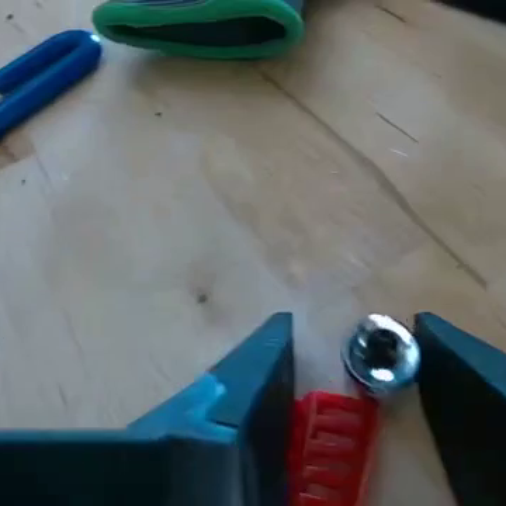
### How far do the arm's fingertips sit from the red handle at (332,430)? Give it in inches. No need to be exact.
approx. 1 in

